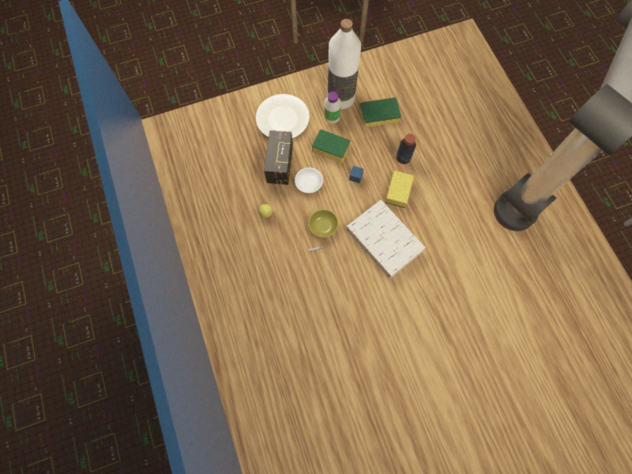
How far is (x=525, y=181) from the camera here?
124.0 centimetres

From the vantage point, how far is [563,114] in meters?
2.572

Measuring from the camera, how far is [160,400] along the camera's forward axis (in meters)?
0.772

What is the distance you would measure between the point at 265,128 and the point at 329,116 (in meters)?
0.198

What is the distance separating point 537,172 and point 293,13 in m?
1.855

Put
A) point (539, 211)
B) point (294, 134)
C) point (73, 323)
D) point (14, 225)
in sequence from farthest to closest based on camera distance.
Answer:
point (14, 225), point (73, 323), point (294, 134), point (539, 211)

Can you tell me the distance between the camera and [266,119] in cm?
147.5

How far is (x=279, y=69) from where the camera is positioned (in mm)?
2679

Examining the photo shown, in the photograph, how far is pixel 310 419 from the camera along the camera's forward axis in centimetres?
119.1

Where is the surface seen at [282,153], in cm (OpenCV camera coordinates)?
(-9.6, -23.8, 135.3)

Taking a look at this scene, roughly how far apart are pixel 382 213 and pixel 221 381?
0.628 meters

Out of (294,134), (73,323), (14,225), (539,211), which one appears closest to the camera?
(539,211)

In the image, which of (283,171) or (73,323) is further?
(73,323)

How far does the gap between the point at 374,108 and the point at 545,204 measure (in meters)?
0.570

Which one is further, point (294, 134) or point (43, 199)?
point (43, 199)

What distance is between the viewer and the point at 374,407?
1.200 meters

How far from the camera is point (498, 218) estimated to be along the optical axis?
134.8 cm

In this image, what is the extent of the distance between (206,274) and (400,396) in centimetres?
61.2

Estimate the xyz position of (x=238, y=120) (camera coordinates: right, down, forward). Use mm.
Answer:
(-244, -365, 1481)

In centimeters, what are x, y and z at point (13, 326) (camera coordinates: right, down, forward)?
(-140.9, 41.8, 220.4)

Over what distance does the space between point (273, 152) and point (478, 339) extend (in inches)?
29.97

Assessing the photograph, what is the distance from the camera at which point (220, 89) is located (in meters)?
2.635
